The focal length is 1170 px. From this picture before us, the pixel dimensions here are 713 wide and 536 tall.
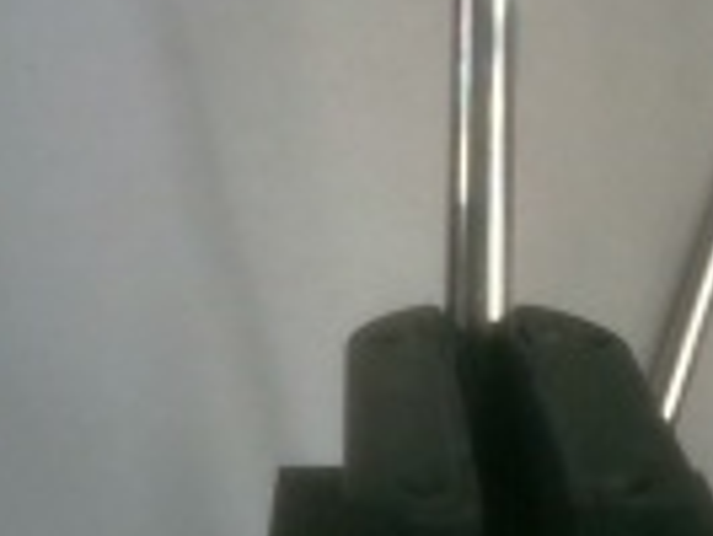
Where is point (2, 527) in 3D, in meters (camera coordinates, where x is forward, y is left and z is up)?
(0.164, 0.050, -0.037)

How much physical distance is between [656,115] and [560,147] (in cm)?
1.6

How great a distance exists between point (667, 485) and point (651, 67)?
0.113 m

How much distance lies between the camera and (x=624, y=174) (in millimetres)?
175

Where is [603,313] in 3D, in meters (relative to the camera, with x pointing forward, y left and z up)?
(0.174, -0.037, -0.007)

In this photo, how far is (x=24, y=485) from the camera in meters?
0.165

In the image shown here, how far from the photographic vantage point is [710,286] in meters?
0.176

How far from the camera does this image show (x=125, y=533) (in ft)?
0.545

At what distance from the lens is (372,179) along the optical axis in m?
0.171

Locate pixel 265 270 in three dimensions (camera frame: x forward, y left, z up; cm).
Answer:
(16.9, 1.3, -0.1)

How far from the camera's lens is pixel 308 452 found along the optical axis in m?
0.169

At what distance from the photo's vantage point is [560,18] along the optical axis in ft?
0.572

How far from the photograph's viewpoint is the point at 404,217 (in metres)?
0.171

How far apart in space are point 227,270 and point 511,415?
84 millimetres

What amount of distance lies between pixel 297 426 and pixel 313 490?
0.087 m

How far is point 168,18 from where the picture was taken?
0.169 meters
